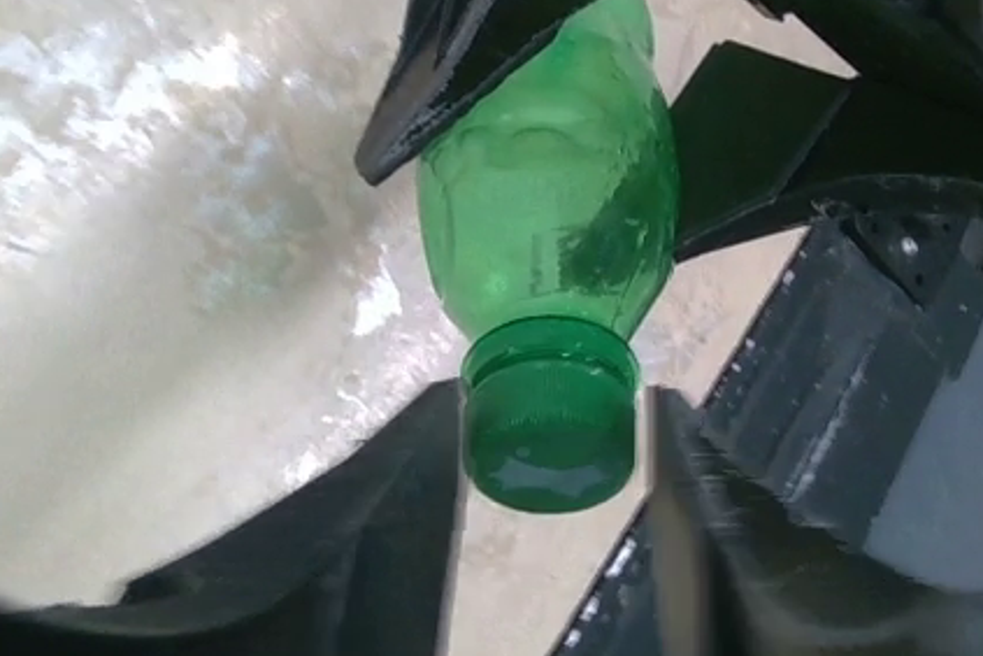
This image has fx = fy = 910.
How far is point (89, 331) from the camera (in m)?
0.29
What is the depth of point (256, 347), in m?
0.31
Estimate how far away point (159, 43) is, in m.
0.31
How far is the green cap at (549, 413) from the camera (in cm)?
16.0
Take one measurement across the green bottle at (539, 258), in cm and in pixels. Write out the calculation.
Actual size ≈ 5.2 cm
Endpoints: (434, 276), (672, 236)
Apparent size = sqrt((672 - 434)^2 + (276 - 236)^2) = 241 px
